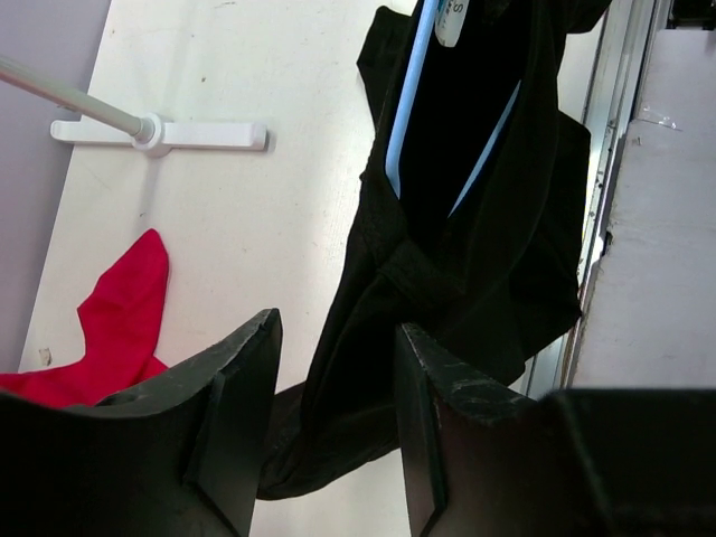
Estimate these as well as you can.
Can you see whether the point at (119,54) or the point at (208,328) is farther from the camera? the point at (119,54)
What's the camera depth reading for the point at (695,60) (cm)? 40.9 cm
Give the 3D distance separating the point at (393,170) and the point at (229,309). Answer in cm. 45.9 cm
